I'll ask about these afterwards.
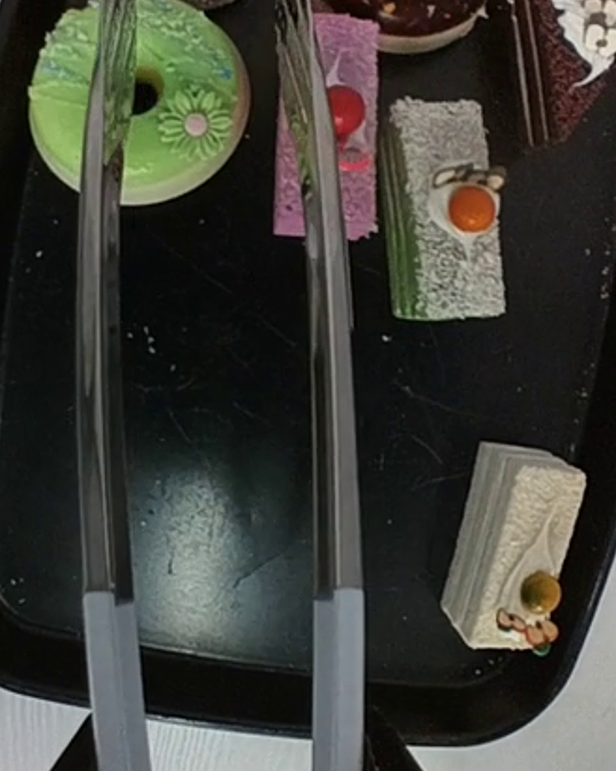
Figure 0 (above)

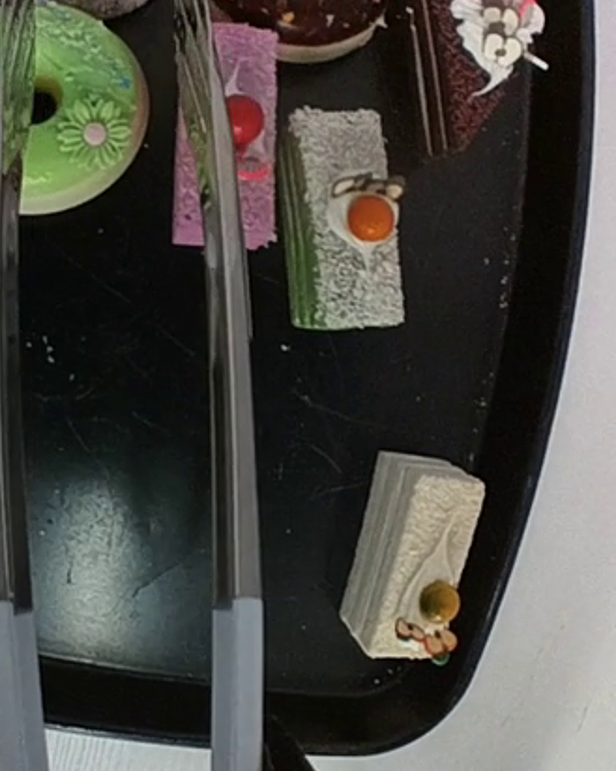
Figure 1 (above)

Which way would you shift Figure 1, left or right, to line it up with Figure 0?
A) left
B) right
B
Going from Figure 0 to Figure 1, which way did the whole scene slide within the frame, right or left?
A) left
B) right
A
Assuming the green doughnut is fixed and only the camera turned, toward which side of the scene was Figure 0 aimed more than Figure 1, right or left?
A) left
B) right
A
